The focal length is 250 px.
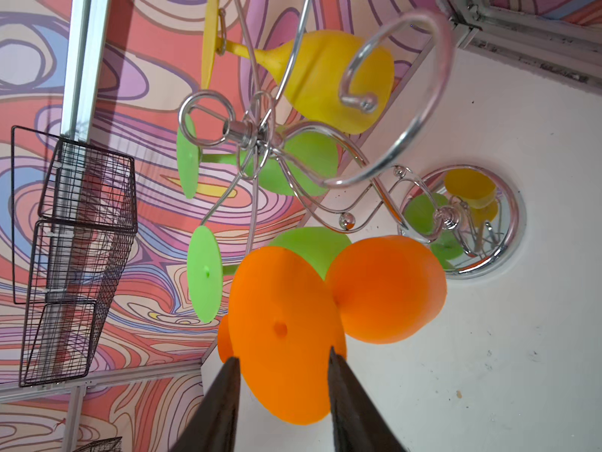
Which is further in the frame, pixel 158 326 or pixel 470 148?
pixel 158 326

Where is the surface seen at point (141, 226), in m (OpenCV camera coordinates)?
(-0.334, 0.001, 0.499)

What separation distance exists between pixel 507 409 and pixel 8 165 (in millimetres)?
728

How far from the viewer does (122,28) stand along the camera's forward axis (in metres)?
0.30

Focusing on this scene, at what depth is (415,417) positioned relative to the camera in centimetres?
37.0

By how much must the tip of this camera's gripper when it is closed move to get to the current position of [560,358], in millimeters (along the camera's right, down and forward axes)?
(272, 76, 189)

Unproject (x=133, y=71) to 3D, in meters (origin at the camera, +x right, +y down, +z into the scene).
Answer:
(-0.234, -0.202, 0.333)

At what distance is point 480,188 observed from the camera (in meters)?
0.34

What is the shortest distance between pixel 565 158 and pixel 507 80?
0.12 meters

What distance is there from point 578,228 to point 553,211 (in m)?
0.03

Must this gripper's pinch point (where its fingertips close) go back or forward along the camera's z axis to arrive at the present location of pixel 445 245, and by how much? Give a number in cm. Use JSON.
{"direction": "forward", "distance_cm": 26.7}

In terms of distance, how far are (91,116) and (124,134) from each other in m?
0.07

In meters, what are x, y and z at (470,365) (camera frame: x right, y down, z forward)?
(0.209, 0.162, 0.335)

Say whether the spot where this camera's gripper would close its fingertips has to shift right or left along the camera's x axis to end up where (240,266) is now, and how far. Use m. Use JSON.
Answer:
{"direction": "left", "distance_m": 0.027}

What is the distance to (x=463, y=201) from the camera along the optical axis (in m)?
0.35

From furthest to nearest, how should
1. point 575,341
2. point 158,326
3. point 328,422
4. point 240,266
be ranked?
point 158,326 > point 328,422 > point 575,341 > point 240,266

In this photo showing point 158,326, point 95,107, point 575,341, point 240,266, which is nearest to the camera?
point 240,266

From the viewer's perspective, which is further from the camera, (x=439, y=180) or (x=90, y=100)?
(x=439, y=180)

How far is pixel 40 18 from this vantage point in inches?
10.49

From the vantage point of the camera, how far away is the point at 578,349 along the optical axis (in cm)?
27.6

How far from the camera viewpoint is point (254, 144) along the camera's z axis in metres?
0.17

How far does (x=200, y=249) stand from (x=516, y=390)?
0.37m

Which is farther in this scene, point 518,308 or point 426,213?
point 426,213

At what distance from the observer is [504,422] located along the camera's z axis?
0.999 ft

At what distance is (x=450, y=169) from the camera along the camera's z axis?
0.37 m

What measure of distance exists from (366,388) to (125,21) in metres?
0.60

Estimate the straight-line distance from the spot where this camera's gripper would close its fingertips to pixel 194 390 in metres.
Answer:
1.05
